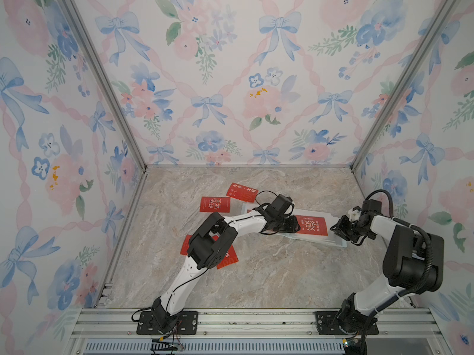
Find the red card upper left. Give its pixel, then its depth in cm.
(207, 203), 106.5 cm
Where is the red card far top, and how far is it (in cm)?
(242, 192), 111.4 cm
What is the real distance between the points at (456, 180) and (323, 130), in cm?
54.4
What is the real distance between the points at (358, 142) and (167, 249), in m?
1.071
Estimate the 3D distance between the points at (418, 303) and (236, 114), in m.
1.063
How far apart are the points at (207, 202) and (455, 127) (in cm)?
94.3
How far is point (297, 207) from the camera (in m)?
1.062
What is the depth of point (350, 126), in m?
1.071
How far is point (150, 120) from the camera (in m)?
1.046
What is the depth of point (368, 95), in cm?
95.3
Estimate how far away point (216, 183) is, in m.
1.158
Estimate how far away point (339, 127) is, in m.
1.072
